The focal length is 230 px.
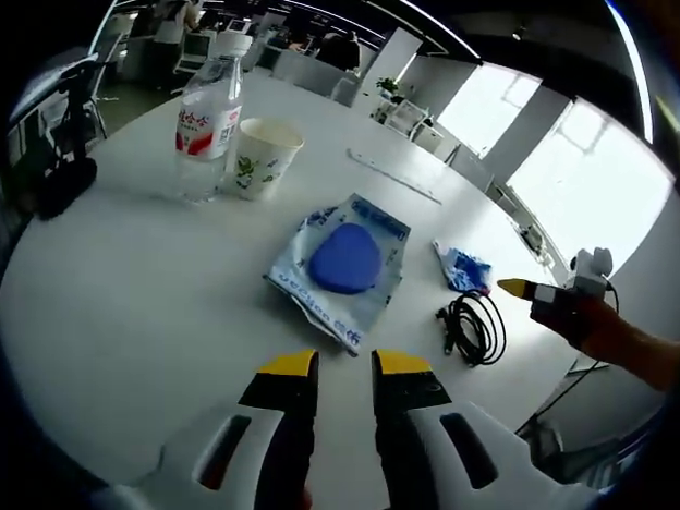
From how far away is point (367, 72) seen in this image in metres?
4.098

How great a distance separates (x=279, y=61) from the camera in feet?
2.412

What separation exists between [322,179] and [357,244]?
0.478ft

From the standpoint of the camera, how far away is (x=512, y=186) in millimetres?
2249

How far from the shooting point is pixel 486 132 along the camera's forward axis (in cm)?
269.4

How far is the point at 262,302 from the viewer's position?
0.185 metres

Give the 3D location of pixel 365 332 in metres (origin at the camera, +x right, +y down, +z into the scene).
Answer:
(0.024, 0.073, 0.206)

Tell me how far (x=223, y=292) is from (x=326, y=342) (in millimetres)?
97

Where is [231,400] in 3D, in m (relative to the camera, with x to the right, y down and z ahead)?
(-0.076, 0.101, 0.124)

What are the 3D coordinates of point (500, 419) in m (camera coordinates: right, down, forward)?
(0.227, 0.236, 0.203)

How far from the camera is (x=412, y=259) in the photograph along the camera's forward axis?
33.1cm

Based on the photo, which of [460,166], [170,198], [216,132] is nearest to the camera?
[216,132]

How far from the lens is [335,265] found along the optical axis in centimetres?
23.6

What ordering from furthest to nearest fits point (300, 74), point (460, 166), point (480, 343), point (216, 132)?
point (460, 166)
point (300, 74)
point (480, 343)
point (216, 132)

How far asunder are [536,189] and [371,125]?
2.517m

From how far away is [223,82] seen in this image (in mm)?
126

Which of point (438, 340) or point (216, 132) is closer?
point (216, 132)

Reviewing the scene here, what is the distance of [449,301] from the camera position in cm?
31.2

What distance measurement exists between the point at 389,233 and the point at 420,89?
19.481 ft

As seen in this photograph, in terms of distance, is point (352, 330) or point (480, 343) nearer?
point (352, 330)

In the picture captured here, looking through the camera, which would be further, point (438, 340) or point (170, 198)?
point (438, 340)

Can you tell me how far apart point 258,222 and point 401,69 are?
597.5 cm

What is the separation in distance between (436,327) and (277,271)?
0.206m
